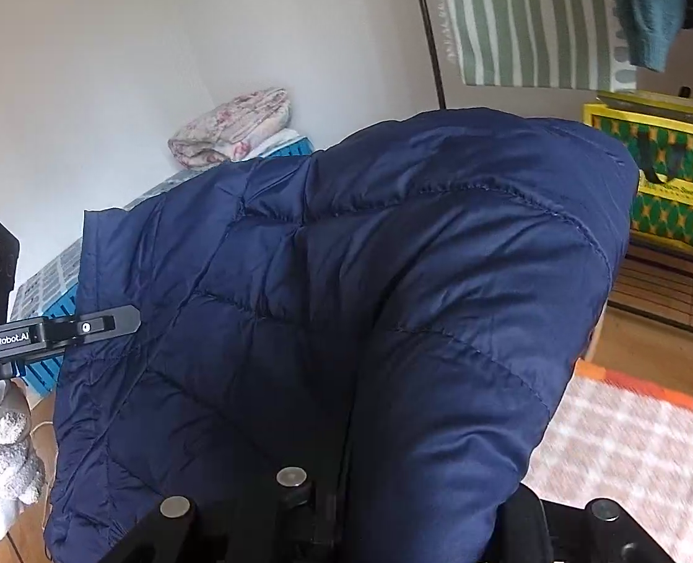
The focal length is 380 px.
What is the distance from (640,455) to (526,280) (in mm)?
333

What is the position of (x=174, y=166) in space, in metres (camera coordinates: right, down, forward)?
(-1.148, -0.763, 2.291)

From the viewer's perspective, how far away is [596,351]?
28.38 inches

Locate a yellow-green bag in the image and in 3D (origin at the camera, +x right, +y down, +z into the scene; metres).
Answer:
(678,185), at (0.610, -0.196, 0.502)

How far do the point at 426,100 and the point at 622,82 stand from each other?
35.11 inches

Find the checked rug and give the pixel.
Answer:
(691,495)

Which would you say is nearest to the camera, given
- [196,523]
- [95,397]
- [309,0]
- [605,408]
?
[196,523]

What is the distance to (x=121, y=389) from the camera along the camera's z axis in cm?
20.0

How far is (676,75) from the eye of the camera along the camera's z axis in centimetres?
52.0

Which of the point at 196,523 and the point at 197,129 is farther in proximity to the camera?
the point at 197,129

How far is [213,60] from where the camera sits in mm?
2063

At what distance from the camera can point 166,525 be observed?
0.062 meters

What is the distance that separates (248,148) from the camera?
1774mm

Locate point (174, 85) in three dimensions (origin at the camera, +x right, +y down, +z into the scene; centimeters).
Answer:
(-115.9, -130.3, 213.1)

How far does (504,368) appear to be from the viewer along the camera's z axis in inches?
3.42

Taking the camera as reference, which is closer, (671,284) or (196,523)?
(196,523)

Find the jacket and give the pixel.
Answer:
(381, 309)

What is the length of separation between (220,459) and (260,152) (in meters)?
1.843

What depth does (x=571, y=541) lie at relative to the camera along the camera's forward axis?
59mm

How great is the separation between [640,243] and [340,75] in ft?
4.598
